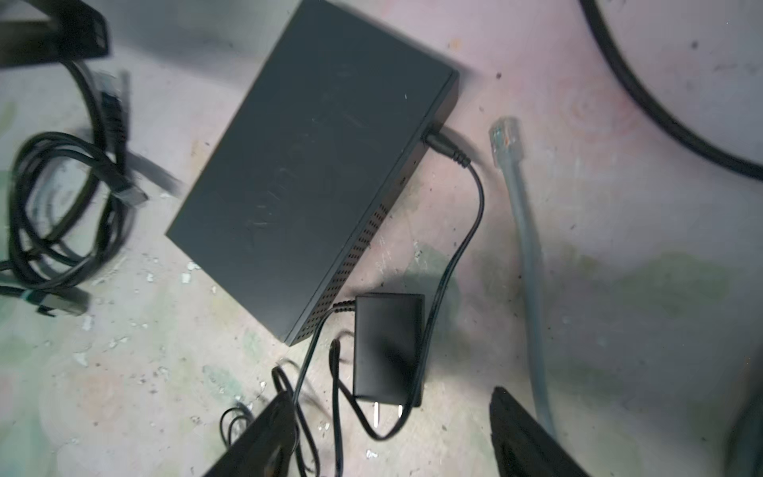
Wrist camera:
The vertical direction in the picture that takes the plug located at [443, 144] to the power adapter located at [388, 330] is down.
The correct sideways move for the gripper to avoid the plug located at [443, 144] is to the left.
